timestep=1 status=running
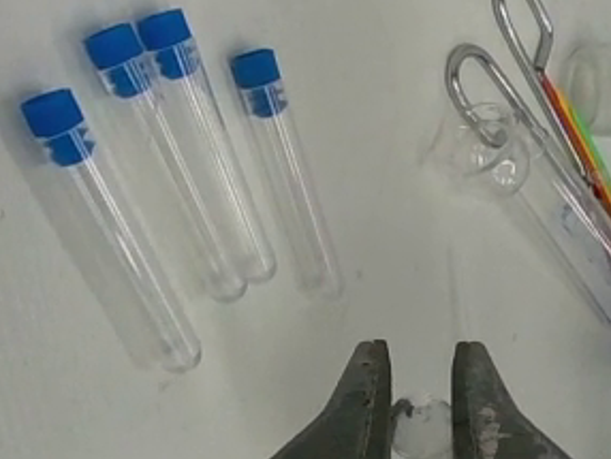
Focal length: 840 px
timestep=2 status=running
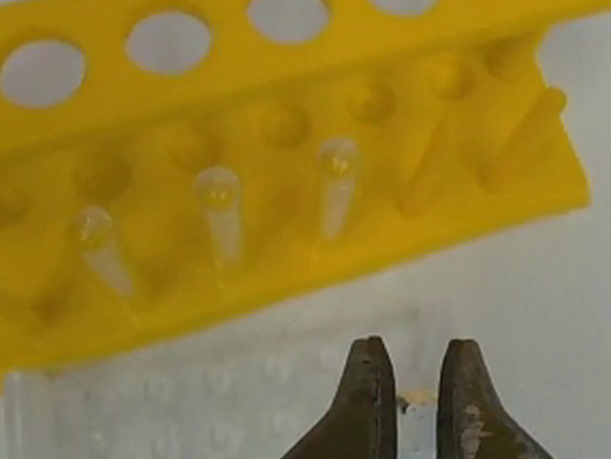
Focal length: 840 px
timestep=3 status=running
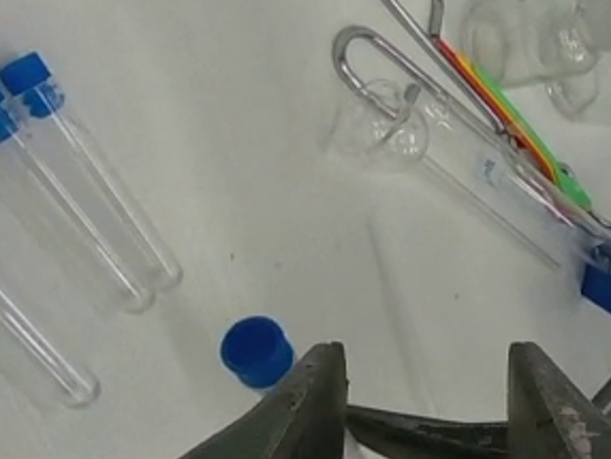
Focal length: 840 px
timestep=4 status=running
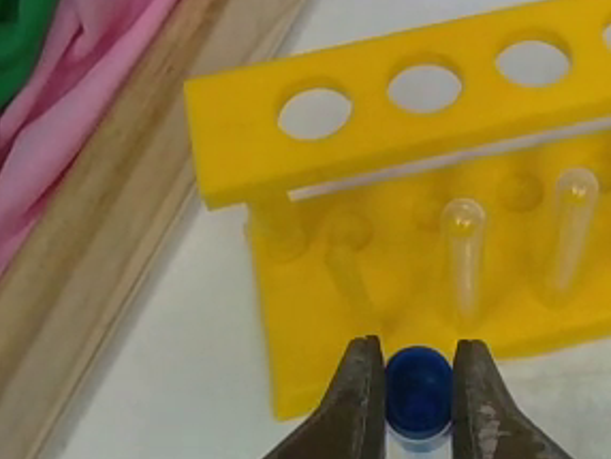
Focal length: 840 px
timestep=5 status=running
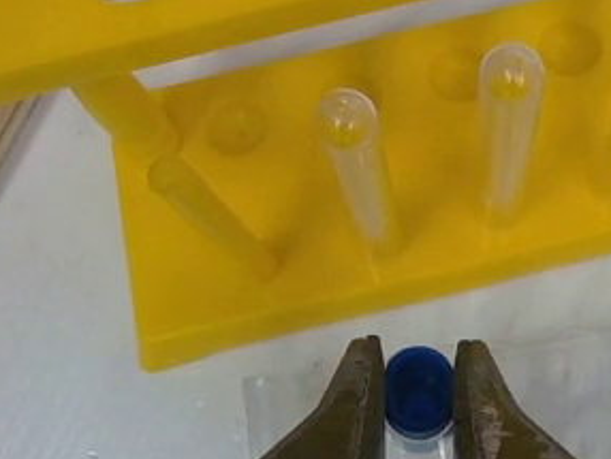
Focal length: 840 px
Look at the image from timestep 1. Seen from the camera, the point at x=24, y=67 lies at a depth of 0.22 metres.
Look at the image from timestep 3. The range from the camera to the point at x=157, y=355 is 0.28 metres.
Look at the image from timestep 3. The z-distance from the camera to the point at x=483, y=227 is 0.40 metres.
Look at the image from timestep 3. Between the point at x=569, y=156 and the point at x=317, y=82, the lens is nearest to the point at x=317, y=82.
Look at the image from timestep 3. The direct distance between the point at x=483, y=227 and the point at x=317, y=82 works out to 0.12 metres.
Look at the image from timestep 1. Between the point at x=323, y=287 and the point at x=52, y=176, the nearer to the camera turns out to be the point at x=52, y=176.
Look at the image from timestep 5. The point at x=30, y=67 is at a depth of 0.16 metres.
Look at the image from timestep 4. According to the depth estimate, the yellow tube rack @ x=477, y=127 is 0.22 metres from the camera.
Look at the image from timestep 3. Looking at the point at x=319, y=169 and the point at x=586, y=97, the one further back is the point at x=586, y=97.
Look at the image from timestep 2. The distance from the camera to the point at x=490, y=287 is 0.30 metres.
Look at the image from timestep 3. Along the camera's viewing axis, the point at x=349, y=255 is 0.34 metres out.
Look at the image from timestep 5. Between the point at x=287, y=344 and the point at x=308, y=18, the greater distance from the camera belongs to the point at x=287, y=344.
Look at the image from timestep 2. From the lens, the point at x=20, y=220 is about 0.29 metres away.
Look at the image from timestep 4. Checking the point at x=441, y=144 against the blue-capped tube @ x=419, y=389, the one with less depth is the blue-capped tube @ x=419, y=389.
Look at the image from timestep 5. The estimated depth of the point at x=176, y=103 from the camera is 0.24 metres.
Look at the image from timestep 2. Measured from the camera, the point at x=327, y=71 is 0.22 metres away.
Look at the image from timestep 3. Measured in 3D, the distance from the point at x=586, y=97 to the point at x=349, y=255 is 0.19 metres.
